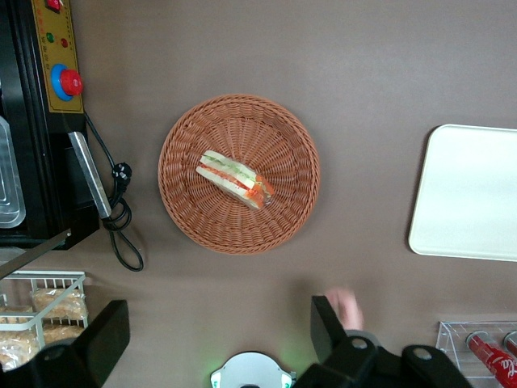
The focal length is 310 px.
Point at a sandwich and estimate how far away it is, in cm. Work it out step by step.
Pixel: (235, 179)
Edges: (227, 191), (243, 165)
Apparent size = sqrt((243 - 227)**2 + (191 - 165)**2) = 31 px
Physical size ~ 5.1 cm
Depth = focal length * physical size / apparent size = 310 * 5.1 / 31 = 51.0 cm
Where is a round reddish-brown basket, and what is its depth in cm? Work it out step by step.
Pixel: (243, 122)
Edges: (157, 174), (319, 174)
Apparent size = 319 - 157 = 162 px
Physical size ~ 29.4 cm
Depth = focal length * physical size / apparent size = 310 * 29.4 / 162 = 56.3 cm
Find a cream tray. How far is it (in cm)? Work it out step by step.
Pixel: (469, 194)
Edges: (461, 257), (471, 126)
Apparent size = sqrt((471 - 461)**2 + (257 - 126)**2) = 131 px
Physical size ~ 26.8 cm
Depth = focal length * physical size / apparent size = 310 * 26.8 / 131 = 63.4 cm
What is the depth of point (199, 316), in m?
0.70
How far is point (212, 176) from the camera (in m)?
0.56
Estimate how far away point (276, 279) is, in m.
0.68
